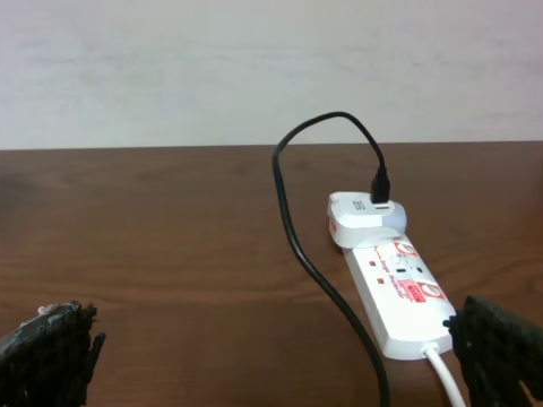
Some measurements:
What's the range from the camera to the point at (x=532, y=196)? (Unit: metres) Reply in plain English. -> Roughly 0.492 meters from the viewpoint.
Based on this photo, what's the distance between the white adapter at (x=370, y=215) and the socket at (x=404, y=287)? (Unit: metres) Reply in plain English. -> About 0.072 meters apart.
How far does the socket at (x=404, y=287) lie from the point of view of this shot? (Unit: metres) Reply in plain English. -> The camera is 0.307 meters from the socket at (x=404, y=287).
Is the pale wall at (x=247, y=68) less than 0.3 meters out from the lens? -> No.
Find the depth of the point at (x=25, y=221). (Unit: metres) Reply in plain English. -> 0.430 meters.
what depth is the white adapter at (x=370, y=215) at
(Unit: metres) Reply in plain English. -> Close to 0.343 meters.
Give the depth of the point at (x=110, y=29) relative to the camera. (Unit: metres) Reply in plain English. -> The point at (x=110, y=29) sits about 0.515 meters away.
